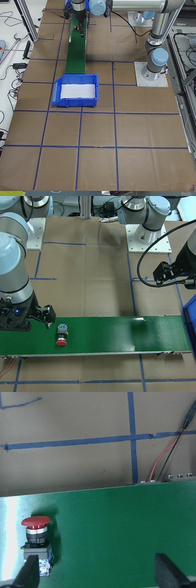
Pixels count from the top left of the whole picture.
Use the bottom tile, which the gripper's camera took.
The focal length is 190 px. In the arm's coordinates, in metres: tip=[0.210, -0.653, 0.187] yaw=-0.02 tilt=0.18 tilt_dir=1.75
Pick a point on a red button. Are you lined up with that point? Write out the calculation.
Red button: at (35, 542)
Where the gripper would land: (93, 534)
Error right in the image ≈ -0.081 m
Error up in the image ≈ -0.009 m
Image right, in the arm's axes = (cos(yaw), sin(yaw)) = (cos(-0.02), sin(-0.02)) = (1.000, -0.020)
Image up, in the arm's axes = (-sin(yaw), cos(yaw)) = (0.020, 1.000)
Move = error right × image right + error up × image up = -0.081 × (1.000, -0.020) + (-0.009) × (0.020, 1.000) = (-0.081, -0.007) m
Goal = tip + move = (0.210, -0.653) + (-0.081, -0.007) = (0.129, -0.660) m
Distance to move = √((-0.081)² + (-0.007)²) = 0.081 m
Lined up (within 0.02 m)? 0.081 ≥ 0.02, so no
